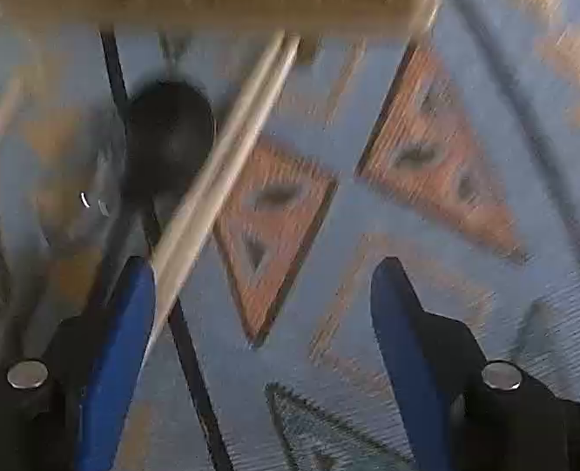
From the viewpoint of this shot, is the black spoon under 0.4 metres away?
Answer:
Yes
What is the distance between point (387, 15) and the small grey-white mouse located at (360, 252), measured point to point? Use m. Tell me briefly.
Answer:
I can't answer that: there isn't a small grey-white mouse in the photo.
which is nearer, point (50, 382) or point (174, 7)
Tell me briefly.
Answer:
Depth-wise, of point (50, 382) and point (174, 7), the nearer is point (50, 382).
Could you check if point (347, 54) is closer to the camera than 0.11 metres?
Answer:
No
